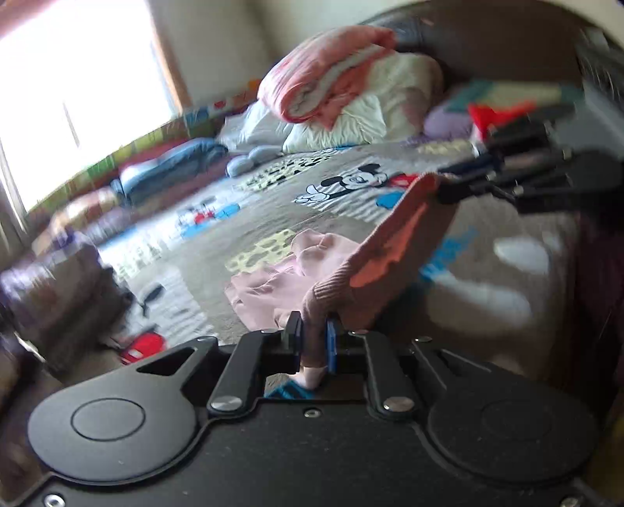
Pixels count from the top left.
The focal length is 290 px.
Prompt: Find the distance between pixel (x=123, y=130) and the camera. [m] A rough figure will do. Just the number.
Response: 1.47

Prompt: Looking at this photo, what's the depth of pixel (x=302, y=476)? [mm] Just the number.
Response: 40

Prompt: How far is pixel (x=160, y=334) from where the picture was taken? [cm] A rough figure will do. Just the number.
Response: 39

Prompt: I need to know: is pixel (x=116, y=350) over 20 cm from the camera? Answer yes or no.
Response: yes

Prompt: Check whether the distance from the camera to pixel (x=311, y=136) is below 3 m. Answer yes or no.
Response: yes

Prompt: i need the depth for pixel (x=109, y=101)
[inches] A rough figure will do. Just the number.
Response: 53

